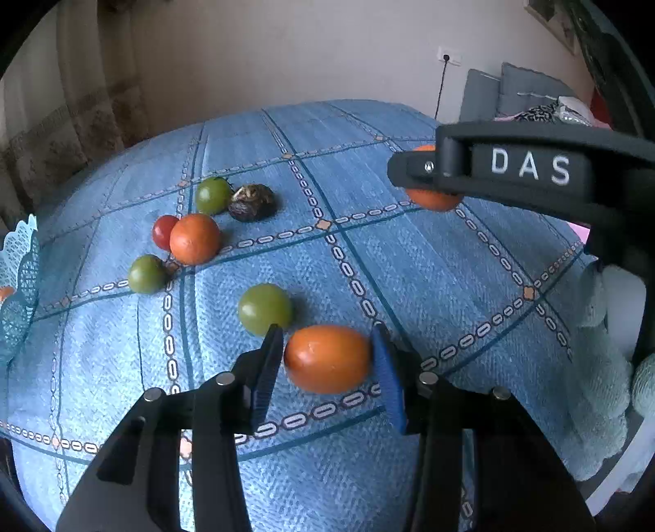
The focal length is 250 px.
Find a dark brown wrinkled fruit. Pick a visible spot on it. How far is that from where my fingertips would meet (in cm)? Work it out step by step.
Where the fingertips would meet: pixel (324, 334), depth ≈ 13.1 cm
Dark brown wrinkled fruit: pixel (251, 202), depth ≈ 18.9 cm
Forward = object depth - fingertip depth = 18.9 - 13.1 = 5.8 cm
Right of the fingertips ≈ -5.7 cm
Down from the fingertips ≈ -8.7 cm
Distance = √(forward² + right² + down²) = √(5.8² + (-5.7)² + (-8.7)²) = 11.9 cm
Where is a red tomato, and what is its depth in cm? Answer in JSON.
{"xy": [165, 231], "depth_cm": 16.6}
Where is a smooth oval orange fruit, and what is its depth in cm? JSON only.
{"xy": [327, 360], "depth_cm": 10.1}
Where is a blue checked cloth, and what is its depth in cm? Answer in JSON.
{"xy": [430, 266], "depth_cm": 17.3}
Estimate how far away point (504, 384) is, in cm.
11.4
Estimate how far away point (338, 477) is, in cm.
9.0
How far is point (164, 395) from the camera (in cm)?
6.3
